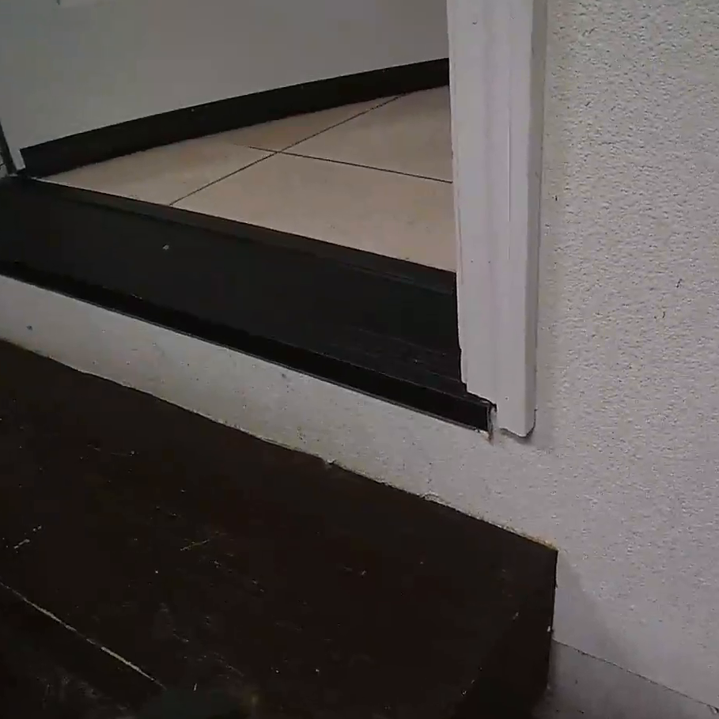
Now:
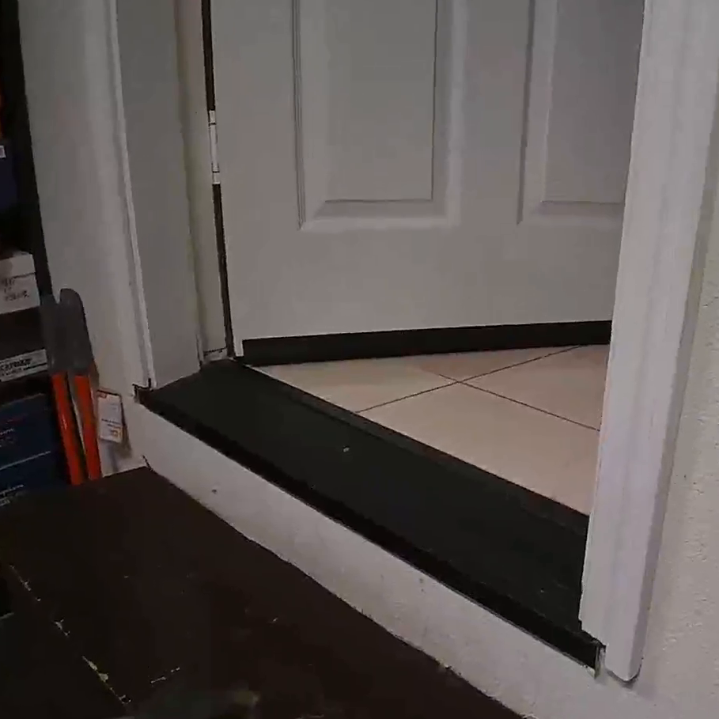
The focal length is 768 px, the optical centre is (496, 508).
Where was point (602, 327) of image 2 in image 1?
[432, 65]
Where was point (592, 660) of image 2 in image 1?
[484, 422]
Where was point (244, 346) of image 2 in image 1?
[24, 157]
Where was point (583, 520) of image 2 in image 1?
[448, 279]
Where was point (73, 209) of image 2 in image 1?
out of view
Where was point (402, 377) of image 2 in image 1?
[210, 158]
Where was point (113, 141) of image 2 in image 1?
out of view
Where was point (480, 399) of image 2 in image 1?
[305, 167]
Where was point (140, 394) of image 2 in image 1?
out of view
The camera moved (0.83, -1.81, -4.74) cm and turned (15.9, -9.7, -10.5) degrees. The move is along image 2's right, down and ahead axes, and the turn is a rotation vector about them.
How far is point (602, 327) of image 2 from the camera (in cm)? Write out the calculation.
In image 1: (432, 65)
Lens distortion: too large to triangulate
Depth by eye ≈ 137.0 cm
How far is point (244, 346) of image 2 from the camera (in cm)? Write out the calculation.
In image 1: (24, 157)
Lens distortion: too large to triangulate
Depth by eye ≈ 115.0 cm
